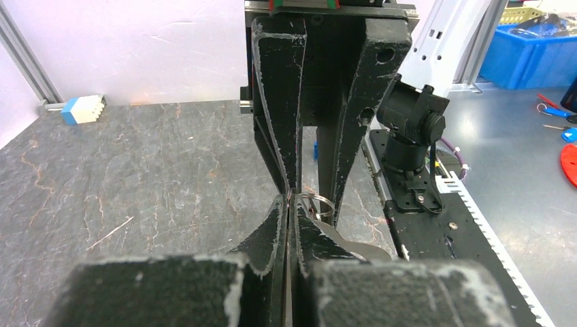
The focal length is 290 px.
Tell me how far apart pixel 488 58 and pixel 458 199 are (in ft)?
1.506

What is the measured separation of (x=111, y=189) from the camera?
1.562ft

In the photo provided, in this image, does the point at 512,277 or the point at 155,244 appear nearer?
the point at 512,277

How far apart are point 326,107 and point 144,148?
489 millimetres

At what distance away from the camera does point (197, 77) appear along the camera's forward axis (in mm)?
700

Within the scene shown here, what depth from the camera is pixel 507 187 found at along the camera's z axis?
1.477 feet

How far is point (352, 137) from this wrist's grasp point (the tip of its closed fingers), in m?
0.047

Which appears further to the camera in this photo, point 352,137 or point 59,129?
point 59,129

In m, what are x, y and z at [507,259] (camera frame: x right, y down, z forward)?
(0.263, 0.117, 0.359)

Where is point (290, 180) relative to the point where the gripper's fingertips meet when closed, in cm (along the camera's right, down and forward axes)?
(0.1, -1.0, 1.1)

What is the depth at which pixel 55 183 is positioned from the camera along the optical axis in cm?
49.2

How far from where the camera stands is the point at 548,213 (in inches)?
16.18

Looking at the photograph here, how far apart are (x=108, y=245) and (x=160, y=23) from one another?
467 millimetres

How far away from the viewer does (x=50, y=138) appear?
0.594 m

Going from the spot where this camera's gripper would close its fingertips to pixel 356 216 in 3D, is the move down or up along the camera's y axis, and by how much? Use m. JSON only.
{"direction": "down", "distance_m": 0.055}

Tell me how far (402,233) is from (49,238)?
1.602 feet

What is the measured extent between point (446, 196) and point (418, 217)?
67mm

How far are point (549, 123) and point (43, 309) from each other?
85.8 cm

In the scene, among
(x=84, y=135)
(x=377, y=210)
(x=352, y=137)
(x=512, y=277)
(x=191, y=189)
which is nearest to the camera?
(x=352, y=137)

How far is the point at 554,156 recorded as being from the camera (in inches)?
19.70

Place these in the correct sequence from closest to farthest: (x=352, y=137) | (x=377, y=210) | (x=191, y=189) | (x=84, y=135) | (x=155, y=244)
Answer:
(x=352, y=137)
(x=155, y=244)
(x=377, y=210)
(x=191, y=189)
(x=84, y=135)

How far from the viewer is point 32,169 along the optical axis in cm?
52.1

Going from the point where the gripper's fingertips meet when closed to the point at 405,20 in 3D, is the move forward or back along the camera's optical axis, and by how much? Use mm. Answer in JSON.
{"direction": "back", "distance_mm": 22}

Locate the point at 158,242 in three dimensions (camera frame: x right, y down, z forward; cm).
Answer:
(-18.3, 10.6, 39.8)

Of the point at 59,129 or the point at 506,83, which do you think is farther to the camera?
the point at 506,83

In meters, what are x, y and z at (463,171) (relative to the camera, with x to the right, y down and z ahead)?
(0.277, 0.011, 0.478)

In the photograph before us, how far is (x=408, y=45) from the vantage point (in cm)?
12.3
